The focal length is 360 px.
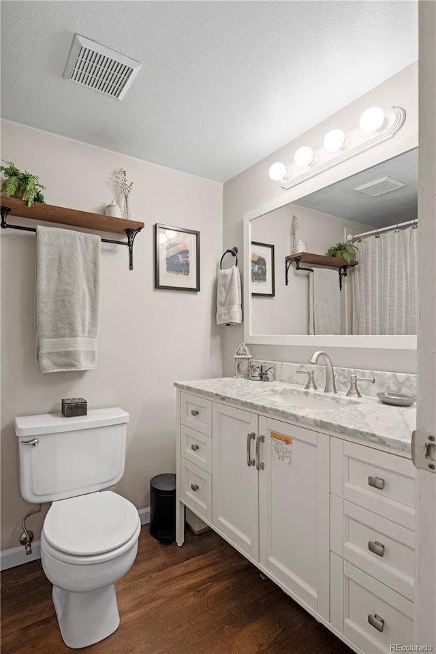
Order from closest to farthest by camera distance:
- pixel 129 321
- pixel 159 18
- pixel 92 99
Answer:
1. pixel 159 18
2. pixel 92 99
3. pixel 129 321

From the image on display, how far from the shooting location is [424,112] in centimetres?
64

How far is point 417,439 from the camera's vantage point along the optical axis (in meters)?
0.64

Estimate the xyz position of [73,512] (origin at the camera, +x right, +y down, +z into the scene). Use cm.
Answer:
(-63, 81, 159)

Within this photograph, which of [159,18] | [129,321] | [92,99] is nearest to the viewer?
[159,18]

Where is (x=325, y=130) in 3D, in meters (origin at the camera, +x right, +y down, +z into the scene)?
(0.57, -1.04, 1.92)

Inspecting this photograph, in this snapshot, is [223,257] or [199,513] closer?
[199,513]

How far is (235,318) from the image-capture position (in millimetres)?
2451

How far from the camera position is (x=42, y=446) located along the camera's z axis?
1768 mm

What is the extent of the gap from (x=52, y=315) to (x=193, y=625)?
61.7 inches

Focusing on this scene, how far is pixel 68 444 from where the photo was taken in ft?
5.98

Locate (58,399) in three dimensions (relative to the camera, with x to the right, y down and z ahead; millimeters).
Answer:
(-899, 410, 2057)

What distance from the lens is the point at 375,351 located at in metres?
1.69

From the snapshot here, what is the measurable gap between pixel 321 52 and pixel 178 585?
245cm

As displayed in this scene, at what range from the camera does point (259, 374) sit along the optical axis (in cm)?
226

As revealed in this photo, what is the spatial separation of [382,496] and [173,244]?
1944 mm

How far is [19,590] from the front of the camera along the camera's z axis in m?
1.72

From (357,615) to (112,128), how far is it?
2407 mm

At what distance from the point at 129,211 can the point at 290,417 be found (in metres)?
1.62

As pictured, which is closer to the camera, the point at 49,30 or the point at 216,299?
the point at 49,30

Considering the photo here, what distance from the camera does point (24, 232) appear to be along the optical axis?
6.47 ft

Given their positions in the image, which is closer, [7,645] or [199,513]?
[7,645]

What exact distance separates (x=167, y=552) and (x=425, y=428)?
186 centimetres
